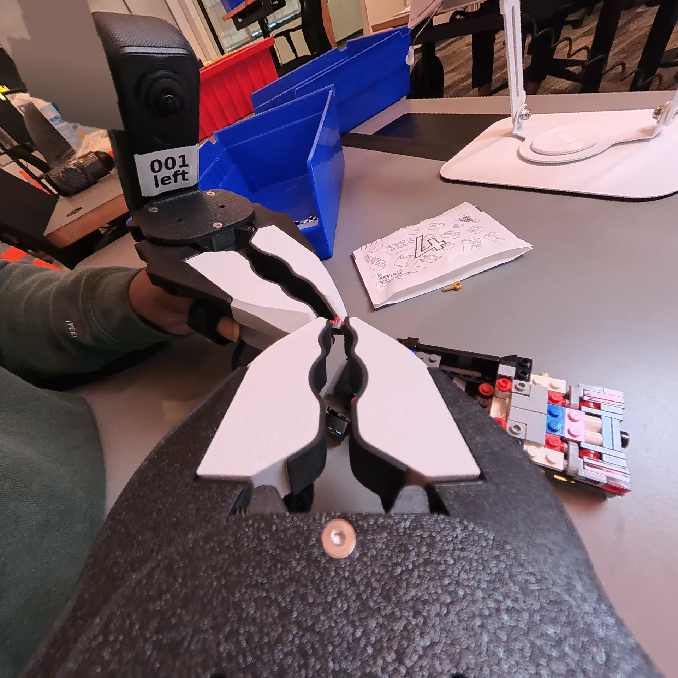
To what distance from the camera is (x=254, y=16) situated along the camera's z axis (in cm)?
254.7

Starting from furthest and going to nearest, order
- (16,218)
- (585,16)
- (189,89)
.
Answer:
(585,16), (16,218), (189,89)

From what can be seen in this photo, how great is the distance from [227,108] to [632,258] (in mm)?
826

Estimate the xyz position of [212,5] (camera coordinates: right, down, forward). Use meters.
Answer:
(-1.651, -4.334, 3.700)

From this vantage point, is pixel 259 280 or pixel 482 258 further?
pixel 482 258

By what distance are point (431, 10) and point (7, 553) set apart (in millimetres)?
498

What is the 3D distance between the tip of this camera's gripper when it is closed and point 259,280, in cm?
5.1

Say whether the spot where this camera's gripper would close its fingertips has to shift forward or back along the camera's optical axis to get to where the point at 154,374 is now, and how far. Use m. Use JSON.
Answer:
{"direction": "forward", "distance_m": 0.152}

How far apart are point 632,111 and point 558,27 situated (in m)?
1.61

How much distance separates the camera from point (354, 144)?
533mm

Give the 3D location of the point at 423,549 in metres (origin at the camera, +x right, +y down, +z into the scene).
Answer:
(0.014, 0.036, 0.048)

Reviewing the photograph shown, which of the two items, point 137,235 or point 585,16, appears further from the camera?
point 585,16

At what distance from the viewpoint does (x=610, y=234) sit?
22.9 centimetres

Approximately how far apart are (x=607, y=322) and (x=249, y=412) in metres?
0.23

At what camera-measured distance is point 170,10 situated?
4.58 metres

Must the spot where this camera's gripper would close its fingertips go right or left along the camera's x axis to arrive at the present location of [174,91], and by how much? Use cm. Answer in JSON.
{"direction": "left", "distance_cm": 8.2}

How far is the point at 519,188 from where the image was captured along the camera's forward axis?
30.2cm

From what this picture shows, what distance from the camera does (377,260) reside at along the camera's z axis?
293 mm

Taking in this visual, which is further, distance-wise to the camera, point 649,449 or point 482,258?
point 482,258

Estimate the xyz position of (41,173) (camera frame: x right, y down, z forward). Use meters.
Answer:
(-2.358, -1.310, 2.252)

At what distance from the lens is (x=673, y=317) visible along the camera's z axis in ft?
0.58

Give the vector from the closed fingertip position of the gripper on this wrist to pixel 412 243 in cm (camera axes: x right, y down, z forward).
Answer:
(7.5, -8.9, 14.6)

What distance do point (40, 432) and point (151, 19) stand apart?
27.4 cm

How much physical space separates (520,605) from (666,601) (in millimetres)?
139

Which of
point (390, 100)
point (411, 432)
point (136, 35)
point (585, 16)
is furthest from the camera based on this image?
point (585, 16)

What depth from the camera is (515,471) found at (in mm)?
64

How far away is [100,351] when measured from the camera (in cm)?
28.6
